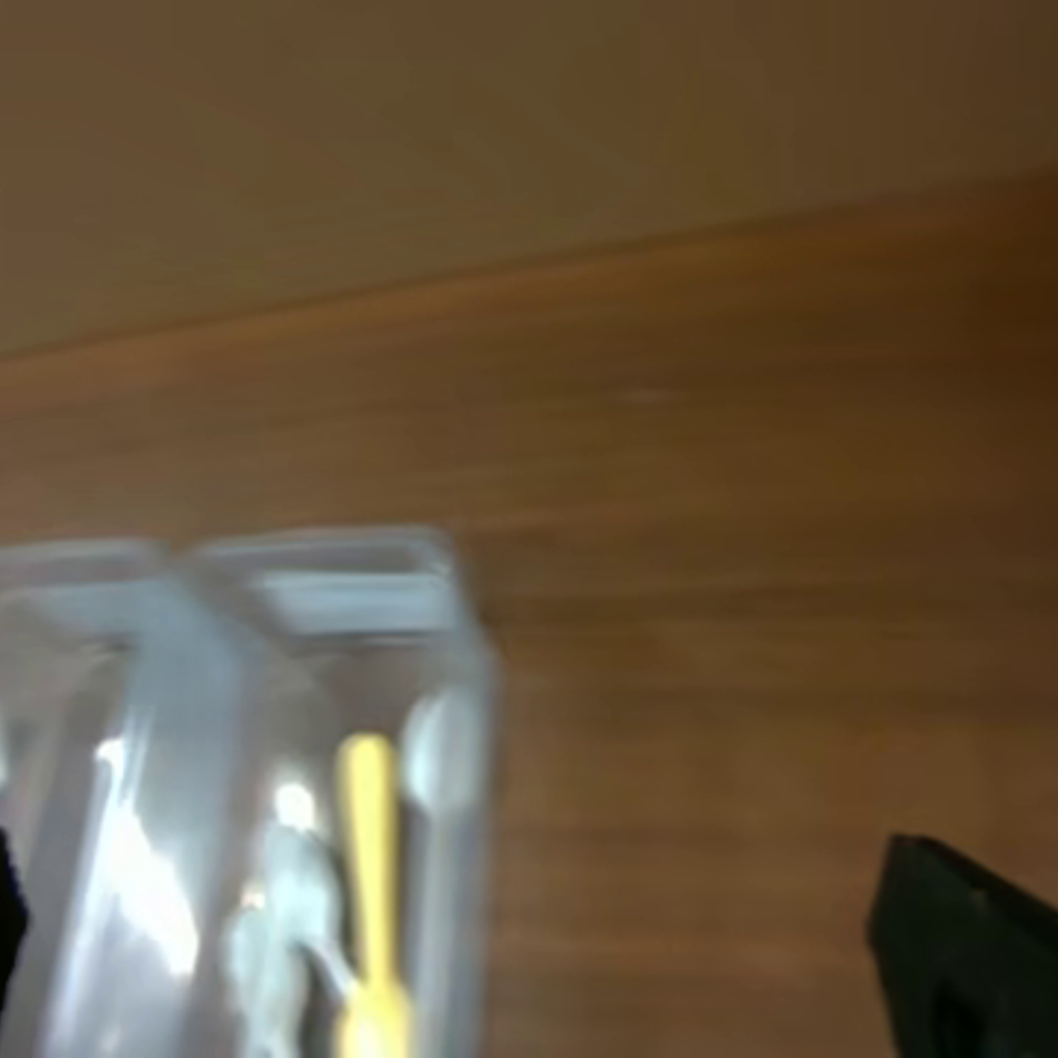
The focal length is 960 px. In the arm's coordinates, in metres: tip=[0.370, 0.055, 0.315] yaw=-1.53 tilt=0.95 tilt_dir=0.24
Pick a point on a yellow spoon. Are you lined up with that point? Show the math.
Yellow spoon: pixel (377, 1012)
Where the gripper would land if lowered straight down: (673, 999)
Gap right in the image ≈ -0.118 m
Gap up in the image ≈ -0.005 m
Image right, in the arm's axes = (cos(yaw), sin(yaw)) = (cos(-1.53), sin(-1.53)) = (0.041, -0.999)
Image up, in the arm's axes = (-sin(yaw), cos(yaw)) = (0.999, 0.041)
Move = gap right × image right + gap up × image up = -0.118 × (0.041, -0.999) + (-0.005) × (0.999, 0.041) = (-0.010, 0.118) m
New position = tip + move = (0.370, 0.055) + (-0.010, 0.118) = (0.360, 0.173) m
Length of the move = √((-0.010)² + 0.118²) = 0.118 m
Lined up (within 0.02 m)? 0.118 ≥ 0.02, so no
